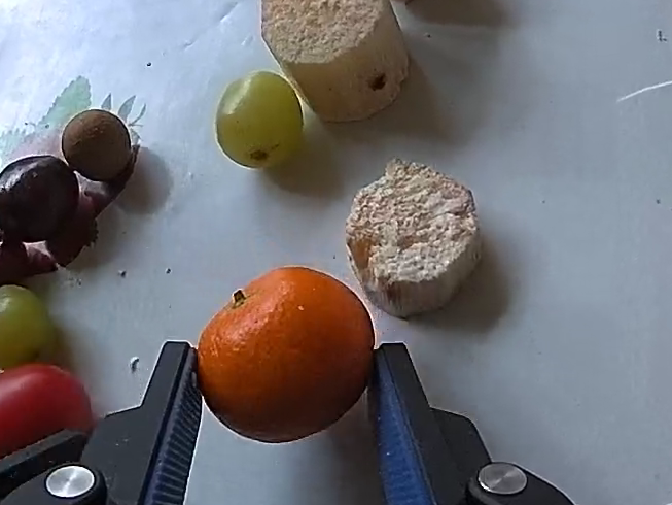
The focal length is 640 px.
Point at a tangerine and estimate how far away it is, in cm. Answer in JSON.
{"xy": [283, 360], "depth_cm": 10.9}
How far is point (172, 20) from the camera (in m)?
0.215
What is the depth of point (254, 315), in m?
0.113
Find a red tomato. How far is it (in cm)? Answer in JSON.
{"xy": [32, 401], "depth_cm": 14.5}
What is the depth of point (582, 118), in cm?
14.3
